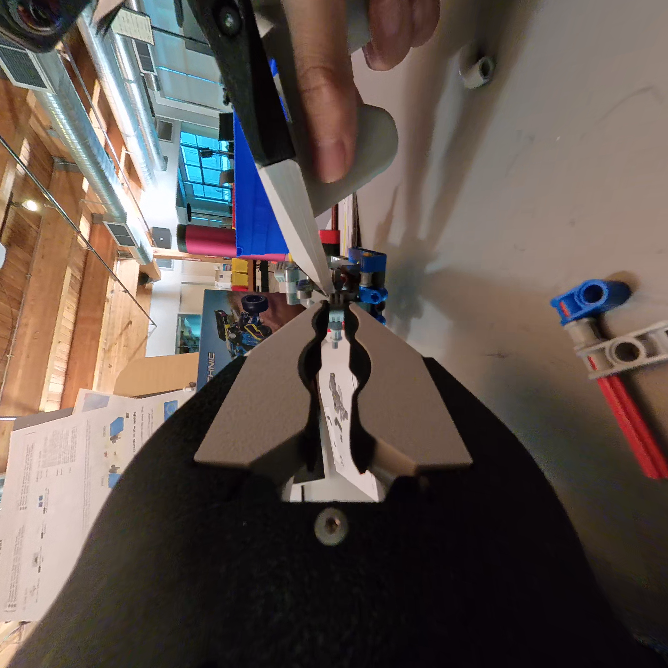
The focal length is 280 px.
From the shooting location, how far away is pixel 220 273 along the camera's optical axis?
222.4 cm

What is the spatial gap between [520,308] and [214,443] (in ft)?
0.352

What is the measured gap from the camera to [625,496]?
7.2 cm

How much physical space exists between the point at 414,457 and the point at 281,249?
52.0cm

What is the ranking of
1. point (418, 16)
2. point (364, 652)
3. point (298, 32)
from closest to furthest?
point (364, 652) → point (298, 32) → point (418, 16)

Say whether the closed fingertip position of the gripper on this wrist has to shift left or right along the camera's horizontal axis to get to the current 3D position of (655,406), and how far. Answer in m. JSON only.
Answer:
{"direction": "right", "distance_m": 0.077}

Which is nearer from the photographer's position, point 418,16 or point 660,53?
point 660,53

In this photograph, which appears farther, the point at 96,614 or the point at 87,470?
the point at 87,470

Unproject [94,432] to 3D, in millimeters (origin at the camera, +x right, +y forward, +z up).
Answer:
(-384, 449, -158)

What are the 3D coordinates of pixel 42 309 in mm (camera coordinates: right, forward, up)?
(-3746, 3608, 320)

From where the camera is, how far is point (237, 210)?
1.355 feet

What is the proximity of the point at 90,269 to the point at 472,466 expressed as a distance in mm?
6469

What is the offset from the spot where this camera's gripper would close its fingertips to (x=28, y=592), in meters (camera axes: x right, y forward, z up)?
(-0.454, 0.264, -0.399)

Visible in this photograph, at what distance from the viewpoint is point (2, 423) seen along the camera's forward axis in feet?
10.305

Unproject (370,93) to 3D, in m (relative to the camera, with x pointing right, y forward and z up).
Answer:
(0.028, 0.219, 0.188)

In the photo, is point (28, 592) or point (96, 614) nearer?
point (96, 614)

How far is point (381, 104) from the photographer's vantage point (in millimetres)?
202

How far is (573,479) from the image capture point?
3.30 inches

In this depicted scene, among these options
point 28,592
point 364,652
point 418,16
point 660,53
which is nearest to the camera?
point 364,652

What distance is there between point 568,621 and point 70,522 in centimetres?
62.6

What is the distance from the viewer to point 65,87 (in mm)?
2941

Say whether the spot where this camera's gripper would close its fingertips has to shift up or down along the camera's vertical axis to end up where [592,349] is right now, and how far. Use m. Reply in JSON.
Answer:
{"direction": "down", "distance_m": 0.018}

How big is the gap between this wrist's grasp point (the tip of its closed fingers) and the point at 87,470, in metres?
0.527

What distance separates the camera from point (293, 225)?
0.119 metres

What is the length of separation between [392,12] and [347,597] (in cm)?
17.4

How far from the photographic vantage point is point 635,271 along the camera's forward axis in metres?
0.071

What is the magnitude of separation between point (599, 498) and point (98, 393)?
60.6 centimetres
